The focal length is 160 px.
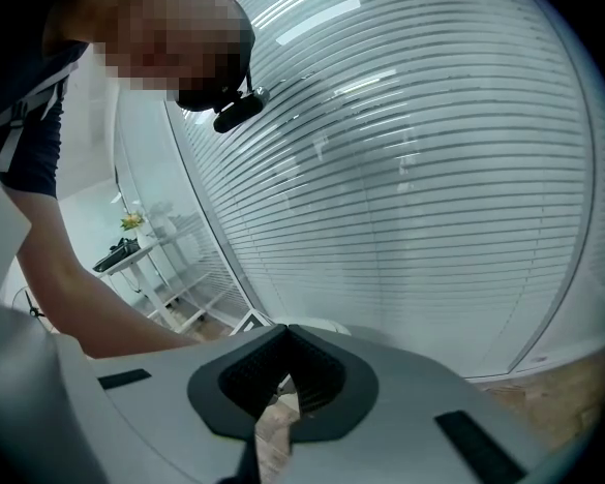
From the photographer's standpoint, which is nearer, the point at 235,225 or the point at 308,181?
the point at 308,181

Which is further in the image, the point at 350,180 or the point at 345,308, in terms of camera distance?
the point at 345,308

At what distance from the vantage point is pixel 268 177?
383 mm

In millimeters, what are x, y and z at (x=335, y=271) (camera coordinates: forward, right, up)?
(432, 93, -83)

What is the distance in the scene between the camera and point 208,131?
0.389 metres

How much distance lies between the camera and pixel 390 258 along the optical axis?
342 millimetres

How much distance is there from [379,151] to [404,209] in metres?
0.123

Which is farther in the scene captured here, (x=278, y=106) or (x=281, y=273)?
(x=281, y=273)

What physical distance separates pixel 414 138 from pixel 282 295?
61.9 cm

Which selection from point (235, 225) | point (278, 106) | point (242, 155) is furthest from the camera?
point (235, 225)

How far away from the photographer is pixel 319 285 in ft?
1.594

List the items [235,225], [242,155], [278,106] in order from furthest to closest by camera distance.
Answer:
[235,225], [242,155], [278,106]

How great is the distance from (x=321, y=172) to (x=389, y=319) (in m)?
0.460

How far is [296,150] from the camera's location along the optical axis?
1.045ft

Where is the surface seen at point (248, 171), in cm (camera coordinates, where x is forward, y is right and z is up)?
(39.9, -14.8, 19.8)

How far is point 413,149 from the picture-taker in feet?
0.741

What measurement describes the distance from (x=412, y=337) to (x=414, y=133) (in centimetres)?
56.8

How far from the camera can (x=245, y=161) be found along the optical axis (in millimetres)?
389

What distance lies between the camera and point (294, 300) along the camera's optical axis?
1.920ft

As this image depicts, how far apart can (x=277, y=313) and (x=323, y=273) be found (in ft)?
1.288

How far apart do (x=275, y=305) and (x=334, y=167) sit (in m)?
0.602

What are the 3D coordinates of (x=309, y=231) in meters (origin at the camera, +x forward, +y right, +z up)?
(0.408, 0.019, 0.029)

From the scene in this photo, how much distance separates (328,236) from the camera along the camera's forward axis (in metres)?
0.391
